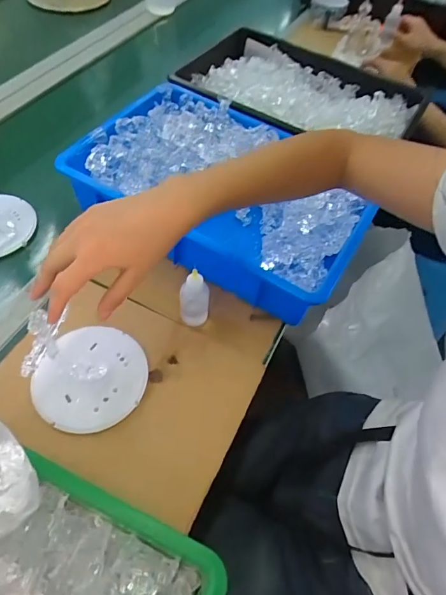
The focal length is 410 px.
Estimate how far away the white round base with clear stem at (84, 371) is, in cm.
46.1
